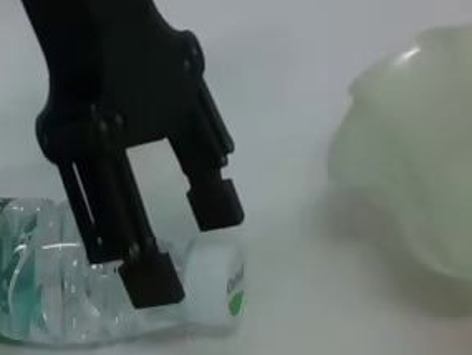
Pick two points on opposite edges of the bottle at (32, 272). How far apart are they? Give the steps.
Real span ≈ 6.0 cm
Endpoints: (27, 343), (39, 198)
Span in pixels = √((39 − 27)² + (343 − 198)²) = 145 px
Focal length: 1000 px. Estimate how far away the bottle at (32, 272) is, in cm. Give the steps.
Depth = focal length × real span ÷ span in pixels = 1000 × 6.0 ÷ 145 = 41.4 cm
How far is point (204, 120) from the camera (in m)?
0.360
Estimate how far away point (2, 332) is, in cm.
41.2
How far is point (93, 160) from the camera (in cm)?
32.2
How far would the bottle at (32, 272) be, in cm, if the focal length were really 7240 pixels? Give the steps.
Depth = focal length × real span ÷ span in pixels = 7240 × 6.0 ÷ 145 = 299.6 cm
